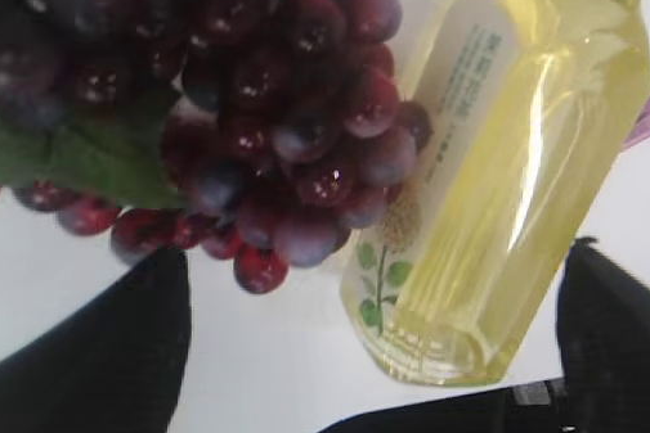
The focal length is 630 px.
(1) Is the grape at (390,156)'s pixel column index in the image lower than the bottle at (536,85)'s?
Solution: yes
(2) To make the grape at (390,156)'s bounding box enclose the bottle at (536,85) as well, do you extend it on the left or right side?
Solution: right
